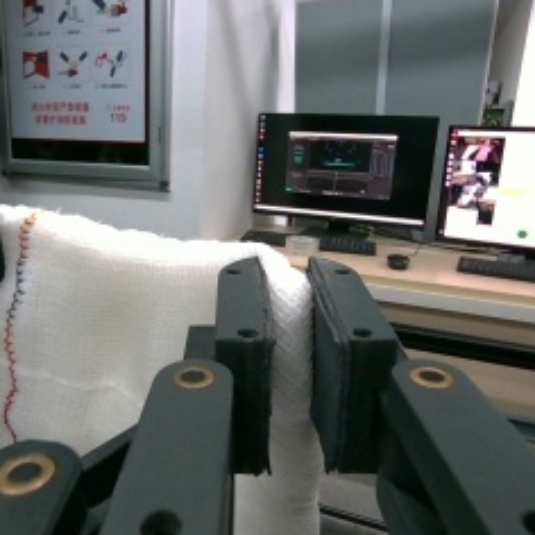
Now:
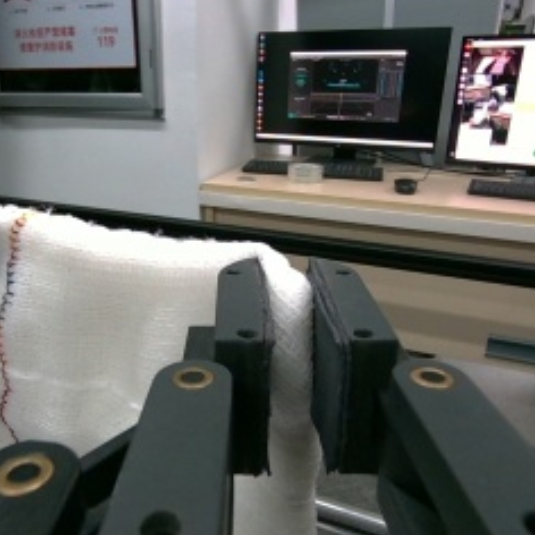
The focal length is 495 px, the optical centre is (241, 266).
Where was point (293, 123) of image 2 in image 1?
[290, 197]
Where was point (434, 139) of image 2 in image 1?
[423, 217]
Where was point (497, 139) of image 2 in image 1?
[483, 220]
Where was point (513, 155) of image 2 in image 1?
[498, 235]
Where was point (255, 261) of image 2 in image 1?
on the gripper
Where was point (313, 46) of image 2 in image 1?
[311, 127]
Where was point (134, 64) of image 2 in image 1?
[144, 139]
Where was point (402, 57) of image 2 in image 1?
[393, 141]
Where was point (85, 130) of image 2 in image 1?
[91, 197]
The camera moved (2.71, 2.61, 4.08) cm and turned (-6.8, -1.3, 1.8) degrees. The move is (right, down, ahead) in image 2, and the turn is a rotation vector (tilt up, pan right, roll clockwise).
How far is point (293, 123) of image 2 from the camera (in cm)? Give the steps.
Match in image 1: (290, 197)
Lens distortion: small
With the camera's turn undone = (290, 197) rotated by (6.8, 1.3, -1.8) degrees = (300, 134)
Parallax in y = 134 - 123 = 11 px
Pixels from centre = 134 - 266 = -132 px
Depth = (focal length * move down - pixels from centre * move ahead) / parallax = (495 * 2.61 - (-132) * 4.08) / 11 = (1291.95 - (-538.56)) / 11 = 1830.51 / 11 = 166.4 cm
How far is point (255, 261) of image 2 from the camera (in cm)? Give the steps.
Match in image 1: it moves with the camera, so can't triangulate
Depth: about 9.8 cm
